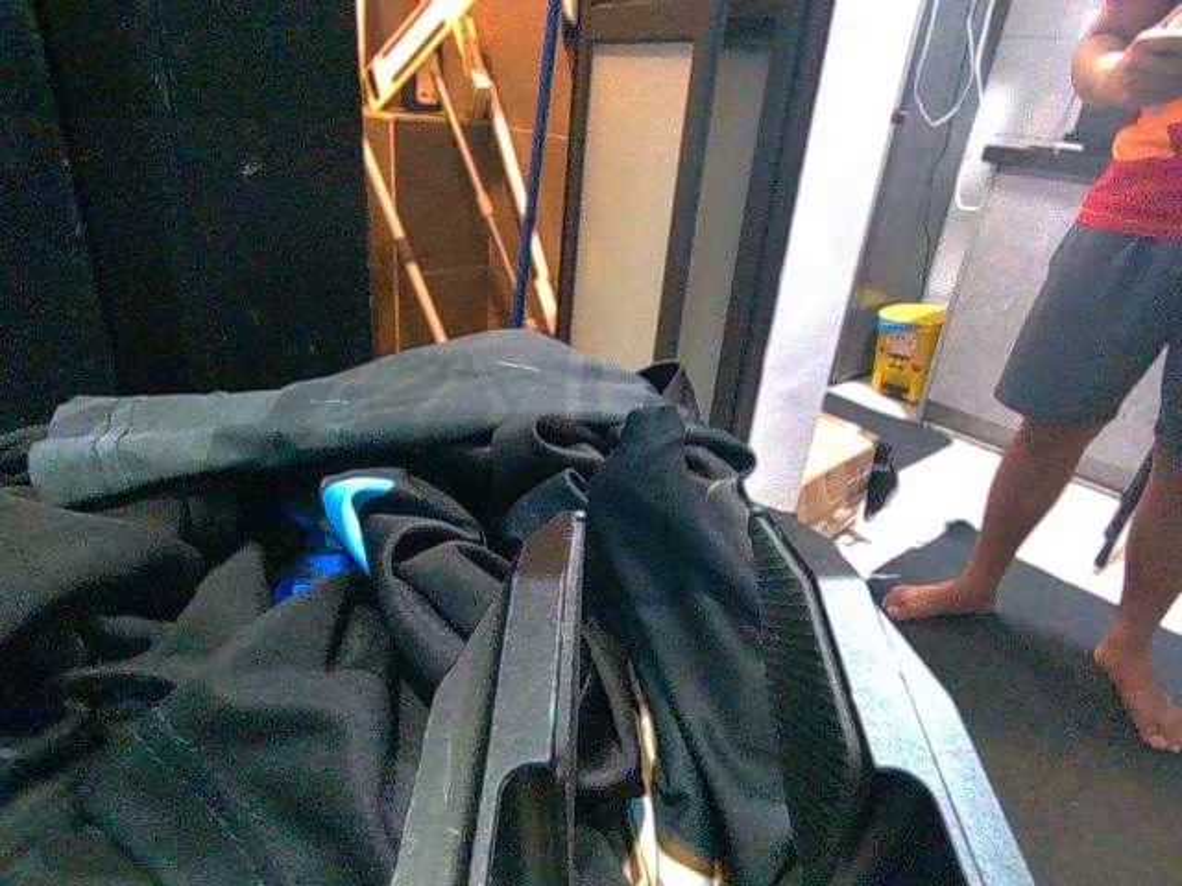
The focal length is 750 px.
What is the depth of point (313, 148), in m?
0.377
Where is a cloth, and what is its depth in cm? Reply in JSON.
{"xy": [1105, 314], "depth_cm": 103.9}
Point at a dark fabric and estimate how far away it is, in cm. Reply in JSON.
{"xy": [671, 576], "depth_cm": 20.6}
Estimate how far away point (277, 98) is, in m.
0.358
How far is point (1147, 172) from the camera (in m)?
0.986
